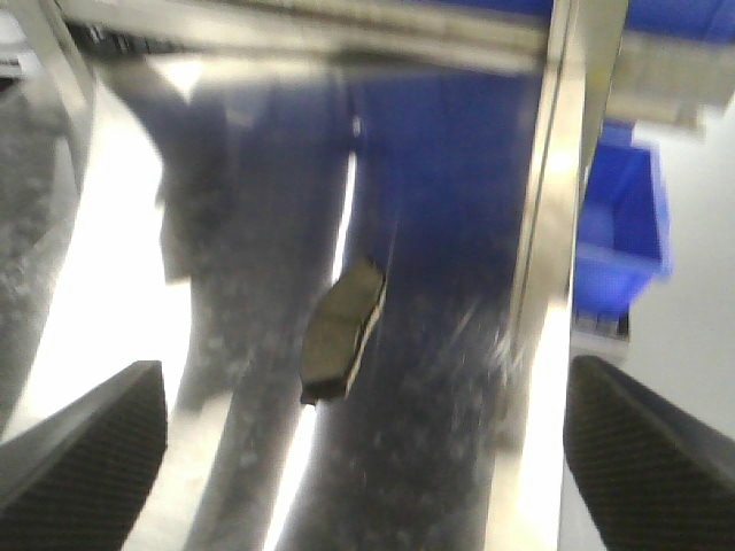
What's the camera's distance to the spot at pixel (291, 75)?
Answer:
about 61.1 cm
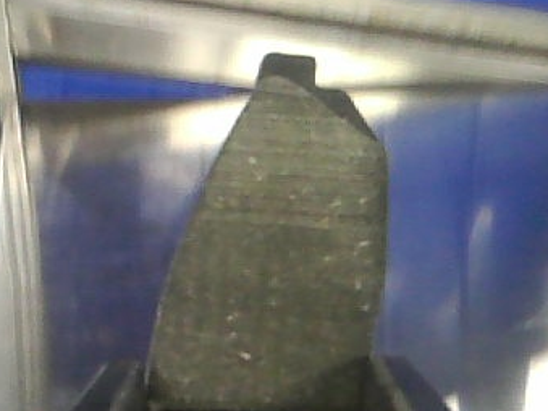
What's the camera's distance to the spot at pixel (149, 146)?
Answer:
about 56.4 cm
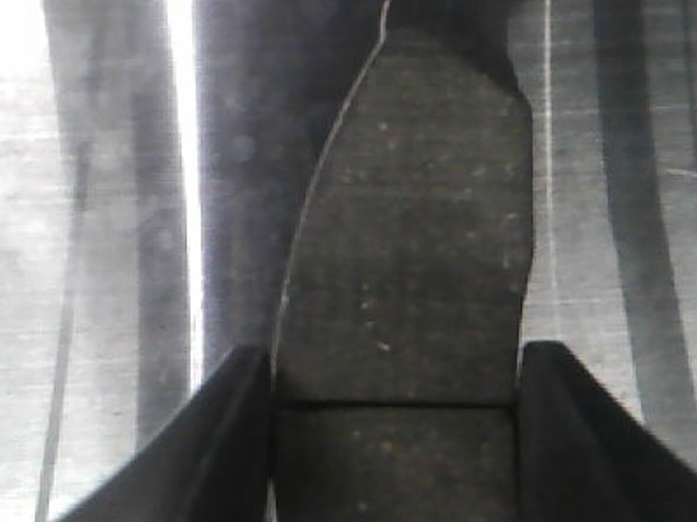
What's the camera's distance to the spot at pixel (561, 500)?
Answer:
about 9.7 cm
